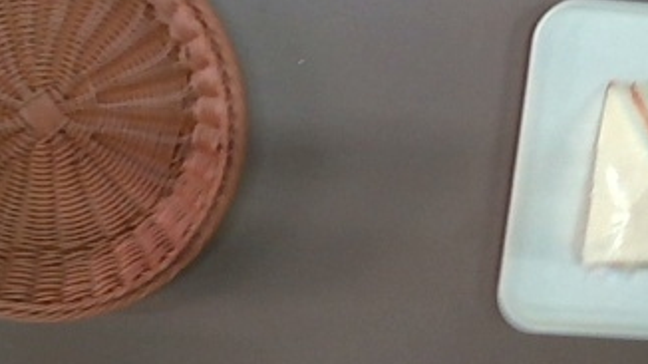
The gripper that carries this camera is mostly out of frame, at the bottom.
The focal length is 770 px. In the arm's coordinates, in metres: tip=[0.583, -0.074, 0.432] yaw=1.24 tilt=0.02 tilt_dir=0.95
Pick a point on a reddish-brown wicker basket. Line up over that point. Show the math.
Reddish-brown wicker basket: at (36, 102)
Spot straight below the gripper: (223, 87)
Gap right in the picture: about -0.139 m
Gap up in the picture: about -0.016 m
Picture right, in the arm's axes = (cos(yaw), sin(yaw)) = (cos(1.24), sin(1.24)) = (0.325, 0.946)
Picture up, in the arm's axes = (-sin(yaw), cos(yaw)) = (-0.946, 0.325)
Move = gap right * picture right + gap up * picture up = -0.139 * (0.325, 0.946) + (-0.016) * (-0.946, 0.325) = (-0.030, -0.137) m
New position = tip + move = (0.583, -0.074) + (-0.030, -0.137) = (0.553, -0.211) m
Length of the move = sqrt((-0.030)^2 + (-0.137)^2) = 0.140 m
Lined up to begin with (within 0.02 m)? 0.140 >= 0.02, so no
